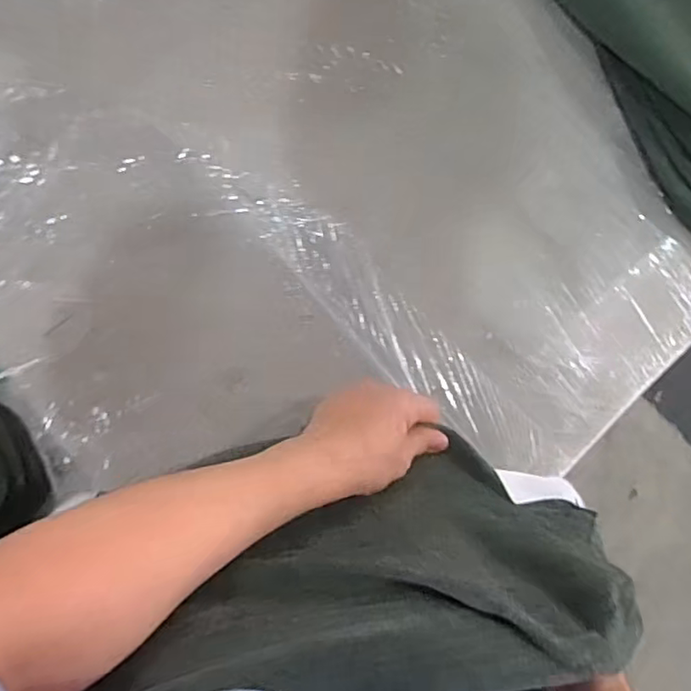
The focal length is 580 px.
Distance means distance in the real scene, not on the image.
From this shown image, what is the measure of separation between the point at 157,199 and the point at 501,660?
18.61 inches

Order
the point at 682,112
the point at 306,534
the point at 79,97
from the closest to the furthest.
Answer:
the point at 306,534 < the point at 682,112 < the point at 79,97

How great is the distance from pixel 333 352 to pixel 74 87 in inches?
14.11

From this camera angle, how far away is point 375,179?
1.807ft

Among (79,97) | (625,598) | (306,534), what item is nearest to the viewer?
(625,598)

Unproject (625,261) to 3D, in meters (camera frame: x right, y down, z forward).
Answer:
(0.285, -0.086, 0.560)

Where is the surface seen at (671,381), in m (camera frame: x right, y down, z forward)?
(0.840, 0.091, 1.430)

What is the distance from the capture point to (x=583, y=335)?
56.0cm

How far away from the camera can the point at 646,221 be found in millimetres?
560

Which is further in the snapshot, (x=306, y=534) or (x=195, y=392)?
(x=195, y=392)

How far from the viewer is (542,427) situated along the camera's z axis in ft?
1.83

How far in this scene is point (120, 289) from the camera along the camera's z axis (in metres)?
0.57

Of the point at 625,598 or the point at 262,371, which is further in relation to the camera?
the point at 262,371

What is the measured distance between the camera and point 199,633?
35.9cm

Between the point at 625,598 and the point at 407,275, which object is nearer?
the point at 625,598

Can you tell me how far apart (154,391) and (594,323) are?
428mm

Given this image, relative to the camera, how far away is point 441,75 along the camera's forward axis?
1.790ft

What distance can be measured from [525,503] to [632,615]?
0.12 meters

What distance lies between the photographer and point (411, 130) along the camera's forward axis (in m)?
0.55

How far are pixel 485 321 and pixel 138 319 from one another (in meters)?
0.33

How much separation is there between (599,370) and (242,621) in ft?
1.28

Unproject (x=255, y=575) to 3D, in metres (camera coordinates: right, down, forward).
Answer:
(-0.053, 0.140, 0.387)

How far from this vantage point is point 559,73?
21.30 inches
